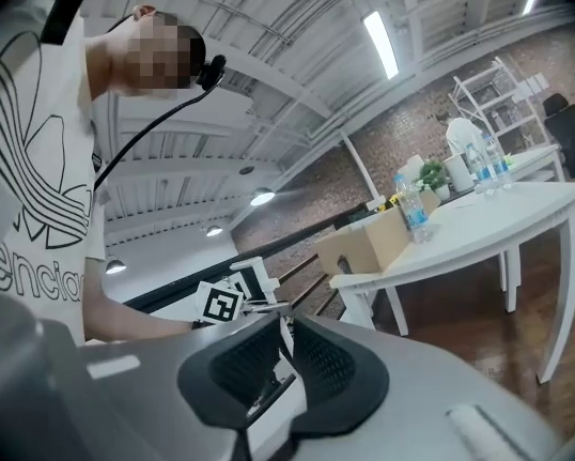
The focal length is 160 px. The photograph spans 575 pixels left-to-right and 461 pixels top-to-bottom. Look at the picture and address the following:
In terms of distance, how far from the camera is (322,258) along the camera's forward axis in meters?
0.55

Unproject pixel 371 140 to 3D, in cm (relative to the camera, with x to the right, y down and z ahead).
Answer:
(149.5, -162.2, 251.4)

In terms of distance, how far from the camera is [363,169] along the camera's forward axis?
8.593 feet

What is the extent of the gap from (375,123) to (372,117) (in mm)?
128

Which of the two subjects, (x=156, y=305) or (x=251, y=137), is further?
(x=251, y=137)

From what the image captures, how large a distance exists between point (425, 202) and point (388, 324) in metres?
1.04

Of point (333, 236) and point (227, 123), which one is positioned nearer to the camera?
point (333, 236)

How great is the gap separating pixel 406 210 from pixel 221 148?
2.85m

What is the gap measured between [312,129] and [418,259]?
320.8 centimetres

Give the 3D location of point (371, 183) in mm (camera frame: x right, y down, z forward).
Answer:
(1456, -829, 2585)

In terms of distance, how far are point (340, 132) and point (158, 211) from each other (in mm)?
4178

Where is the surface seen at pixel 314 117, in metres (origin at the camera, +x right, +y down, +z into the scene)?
(0.486, -2.042, 2.569)

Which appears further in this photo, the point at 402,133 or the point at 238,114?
the point at 402,133

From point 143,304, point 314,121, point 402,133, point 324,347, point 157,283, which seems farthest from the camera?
point 157,283

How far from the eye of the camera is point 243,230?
5.19 metres

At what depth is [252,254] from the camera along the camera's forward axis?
780 millimetres

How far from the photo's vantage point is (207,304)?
233 mm

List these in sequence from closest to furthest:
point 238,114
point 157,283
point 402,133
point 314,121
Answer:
point 238,114
point 402,133
point 314,121
point 157,283

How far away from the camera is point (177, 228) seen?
4.18 m

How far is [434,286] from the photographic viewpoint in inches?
39.89

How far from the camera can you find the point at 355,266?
42.3cm

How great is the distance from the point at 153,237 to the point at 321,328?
16.884 feet

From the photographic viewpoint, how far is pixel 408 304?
3.378 feet
